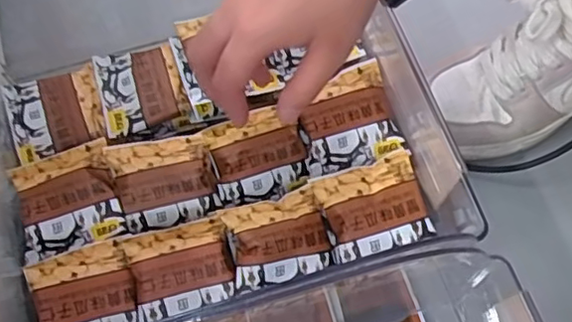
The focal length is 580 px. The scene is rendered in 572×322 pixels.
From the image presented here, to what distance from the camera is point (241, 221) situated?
1.214ft

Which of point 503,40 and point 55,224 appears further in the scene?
point 503,40

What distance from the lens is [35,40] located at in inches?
18.08

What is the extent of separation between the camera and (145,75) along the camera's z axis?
1.440 ft

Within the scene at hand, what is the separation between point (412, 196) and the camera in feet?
1.232

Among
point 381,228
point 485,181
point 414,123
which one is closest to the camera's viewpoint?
point 381,228

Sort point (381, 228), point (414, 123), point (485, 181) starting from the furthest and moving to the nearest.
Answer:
point (485, 181) → point (414, 123) → point (381, 228)

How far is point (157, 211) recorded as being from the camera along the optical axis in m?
0.386

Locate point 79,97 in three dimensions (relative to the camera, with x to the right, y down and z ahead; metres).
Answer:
(-0.152, -0.046, 0.429)

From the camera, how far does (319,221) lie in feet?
1.222

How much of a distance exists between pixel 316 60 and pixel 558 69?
18.8 cm

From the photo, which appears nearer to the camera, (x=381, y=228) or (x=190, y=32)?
(x=381, y=228)

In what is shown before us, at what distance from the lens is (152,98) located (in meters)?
0.432

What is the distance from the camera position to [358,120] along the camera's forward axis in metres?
0.401

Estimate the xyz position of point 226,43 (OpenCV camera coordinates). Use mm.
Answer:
(-31, -62, 305)

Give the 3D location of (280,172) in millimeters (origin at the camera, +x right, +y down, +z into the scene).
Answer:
(-4, 8, 401)

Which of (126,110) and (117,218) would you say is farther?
(126,110)

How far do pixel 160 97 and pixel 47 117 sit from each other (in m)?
0.083

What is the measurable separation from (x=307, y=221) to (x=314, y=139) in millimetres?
60

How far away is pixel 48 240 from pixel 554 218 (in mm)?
356

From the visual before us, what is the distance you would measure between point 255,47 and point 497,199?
245 mm

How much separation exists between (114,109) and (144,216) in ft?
0.325

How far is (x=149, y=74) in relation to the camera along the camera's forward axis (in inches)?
17.31
